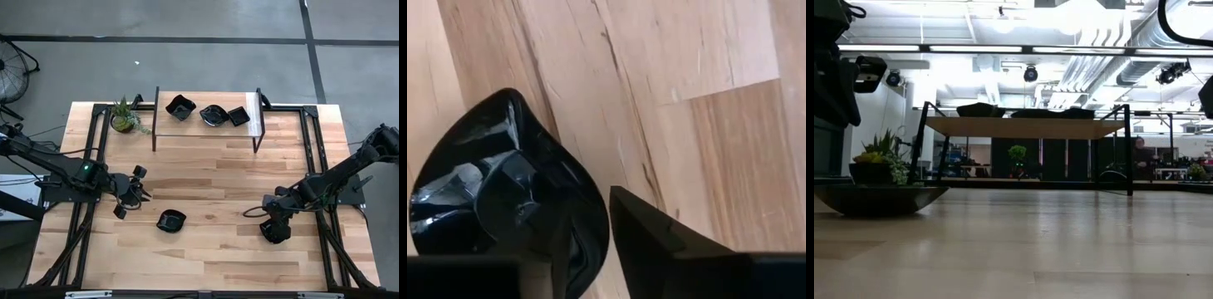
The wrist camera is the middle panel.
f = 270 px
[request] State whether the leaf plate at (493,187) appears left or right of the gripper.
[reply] left
